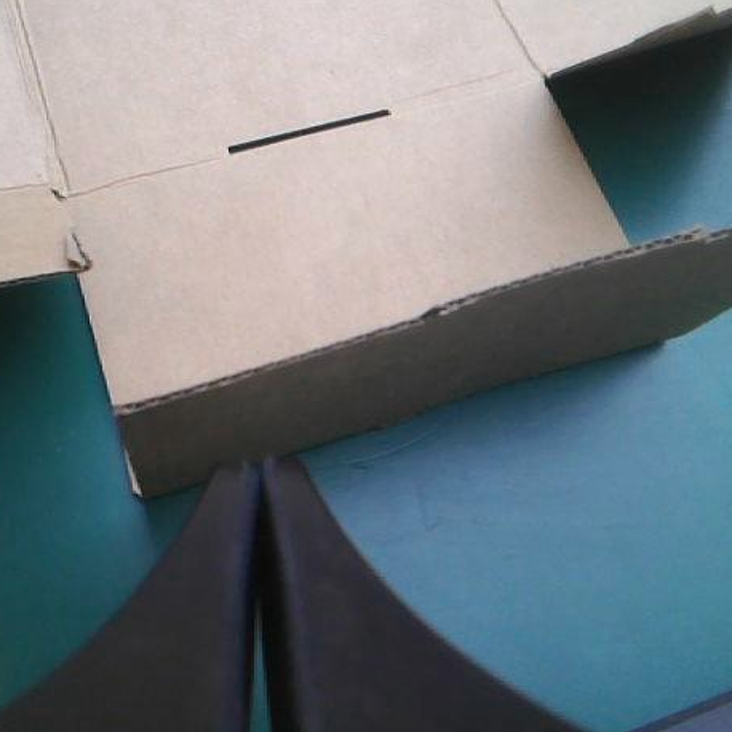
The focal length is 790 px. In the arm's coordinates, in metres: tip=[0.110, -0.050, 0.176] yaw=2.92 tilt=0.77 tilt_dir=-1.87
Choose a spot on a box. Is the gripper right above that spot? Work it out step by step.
Box: pixel (226, 48)
Spot straight below the gripper: (231, 578)
Error right in the image ≈ 0.000 m
Error up in the image ≈ 0.186 m
Image right, in the arm's axes = (cos(yaw), sin(yaw)) = (cos(2.92), sin(2.92)) = (-0.976, 0.220)
Image up, in the arm's axes = (-sin(yaw), cos(yaw)) = (-0.220, -0.976)
Move = error right * image right + error up * image up = 0.000 * (-0.976, 0.220) + 0.186 * (-0.220, -0.976) = (-0.041, -0.182) m
Goal = tip + move = (0.110, -0.050) + (-0.041, -0.182) = (0.069, -0.232) m
Length of the move = sqrt((-0.041)^2 + (-0.182)^2) = 0.187 m
Lined up (within 0.02 m)? 0.187 >= 0.02, so no
